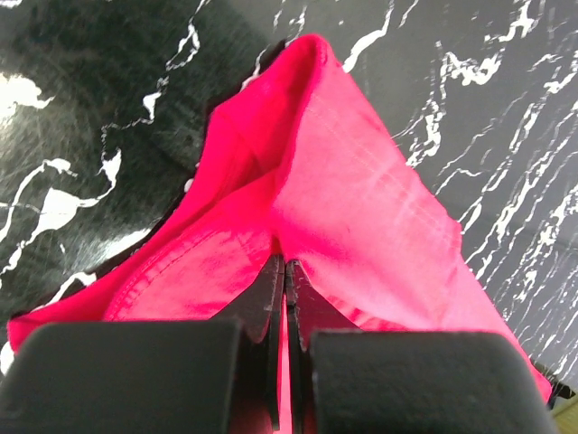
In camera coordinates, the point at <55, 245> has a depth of 0.157 meters.
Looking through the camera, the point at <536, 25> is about 0.279 meters away.
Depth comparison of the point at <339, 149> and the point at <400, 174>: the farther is the point at <400, 174>.
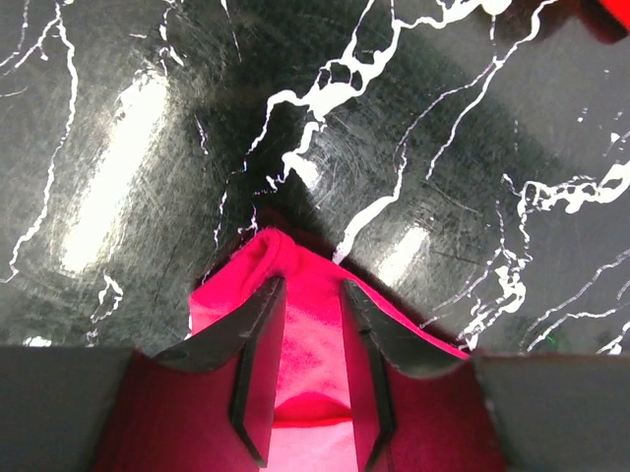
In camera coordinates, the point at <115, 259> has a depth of 0.141 meters.
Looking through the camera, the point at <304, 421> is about 0.173 meters away.
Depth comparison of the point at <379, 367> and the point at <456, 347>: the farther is the point at <456, 347>.
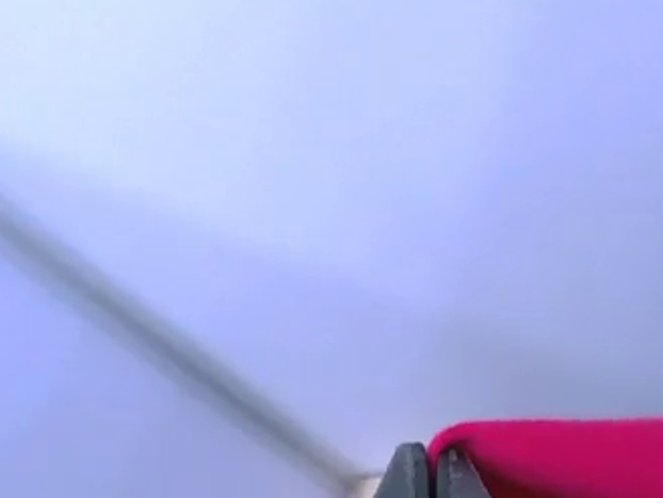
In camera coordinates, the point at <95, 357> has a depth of 1.051 meters.
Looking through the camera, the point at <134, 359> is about 1.084 meters away.
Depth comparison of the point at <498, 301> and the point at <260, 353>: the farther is the point at <260, 353>.
